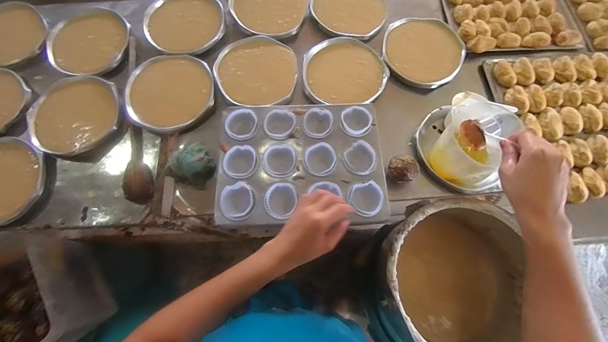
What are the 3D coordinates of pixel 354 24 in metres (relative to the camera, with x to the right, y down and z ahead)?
(0.133, -0.390, 0.722)

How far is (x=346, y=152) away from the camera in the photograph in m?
0.57

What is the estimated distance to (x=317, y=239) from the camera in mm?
408

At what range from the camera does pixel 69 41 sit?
68.2 centimetres

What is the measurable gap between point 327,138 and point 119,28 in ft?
2.03

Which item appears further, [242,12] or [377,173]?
[242,12]

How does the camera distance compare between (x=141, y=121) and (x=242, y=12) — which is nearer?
(x=141, y=121)

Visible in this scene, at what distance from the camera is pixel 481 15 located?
72.3 cm

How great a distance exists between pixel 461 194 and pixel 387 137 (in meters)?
0.20

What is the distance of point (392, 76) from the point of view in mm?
678

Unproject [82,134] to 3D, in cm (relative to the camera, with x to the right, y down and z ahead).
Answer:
(-49.7, -8.1, 60.9)

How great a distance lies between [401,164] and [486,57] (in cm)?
41.2

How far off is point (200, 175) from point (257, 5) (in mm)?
470

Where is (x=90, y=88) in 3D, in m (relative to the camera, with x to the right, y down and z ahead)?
(-0.503, -0.196, 0.639)

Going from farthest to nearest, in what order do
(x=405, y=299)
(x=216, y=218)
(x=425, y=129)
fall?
1. (x=405, y=299)
2. (x=425, y=129)
3. (x=216, y=218)

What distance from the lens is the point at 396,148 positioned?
0.62 meters

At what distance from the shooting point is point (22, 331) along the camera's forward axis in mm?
675

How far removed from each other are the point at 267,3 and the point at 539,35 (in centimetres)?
70.4

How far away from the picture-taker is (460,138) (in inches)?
19.97

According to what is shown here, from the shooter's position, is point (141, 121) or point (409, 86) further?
point (409, 86)

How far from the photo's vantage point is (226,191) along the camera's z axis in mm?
525

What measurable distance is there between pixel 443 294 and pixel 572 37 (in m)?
0.74

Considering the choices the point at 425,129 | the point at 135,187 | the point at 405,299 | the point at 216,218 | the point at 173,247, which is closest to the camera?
the point at 216,218
